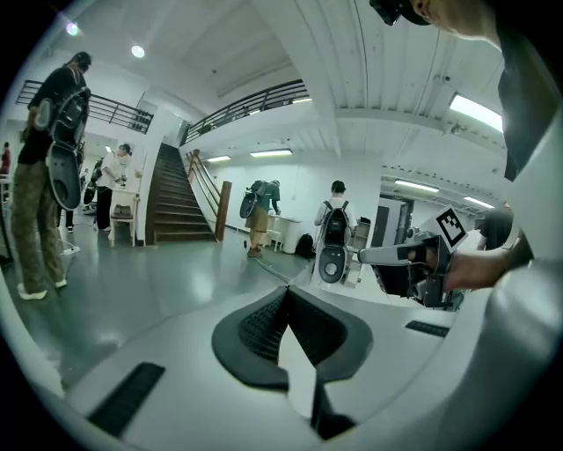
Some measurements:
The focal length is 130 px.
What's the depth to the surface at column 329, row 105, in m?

1.22 m

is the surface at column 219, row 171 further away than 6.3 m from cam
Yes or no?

no

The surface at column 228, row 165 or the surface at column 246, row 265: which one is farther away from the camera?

the surface at column 228, row 165

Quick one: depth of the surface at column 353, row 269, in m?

2.21 m

